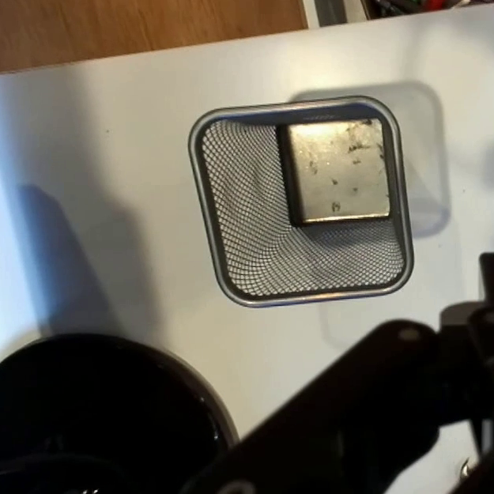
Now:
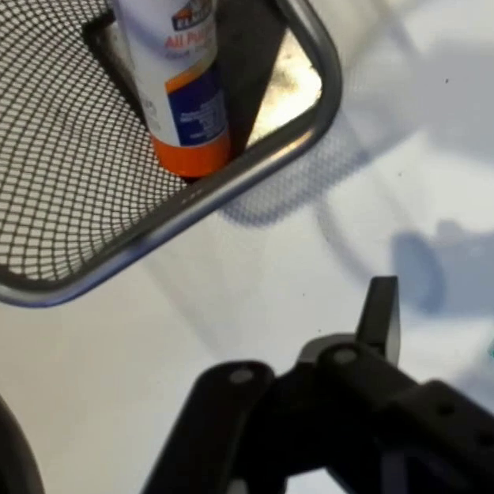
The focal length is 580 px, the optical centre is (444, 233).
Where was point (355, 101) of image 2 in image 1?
[410, 205]
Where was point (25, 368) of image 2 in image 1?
[226, 371]
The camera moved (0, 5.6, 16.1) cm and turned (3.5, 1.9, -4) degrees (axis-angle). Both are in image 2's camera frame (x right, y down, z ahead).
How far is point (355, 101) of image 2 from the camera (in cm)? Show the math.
Same point in image 1: (410, 205)
Lens distortion: small
Corrected for the turn = (410, 205) rotated by (-3.5, -1.9, 4) degrees = (392, 237)
Disparity in y = 237 - 101 = 136 px
Pixels from centre = 237 - 233 = 4 px
Depth = (focal length * move down - pixels from centre * move ahead) / disparity = (580 * 5.6 - 4 * 16.1) / 136 = (3248 - 64.4) / 136 = 3183.6 / 136 = 23.4 cm
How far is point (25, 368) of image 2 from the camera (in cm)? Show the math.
Same point in image 1: (226, 371)
Lens distortion: small
Corrected for the turn = (226, 371) rotated by (-3.5, -1.9, 4) degrees = (189, 394)
Disparity in x = 189 - 25 = 164 px
Pixels from centre = 189 - 444 = -255 px
Depth = (focal length * move right - pixels from centre * move ahead) / disparity = (580 * 0 - (-255) * 16.1) / 164 = (0 - (-4105.5)) / 164 = 4105.5 / 164 = 25.0 cm
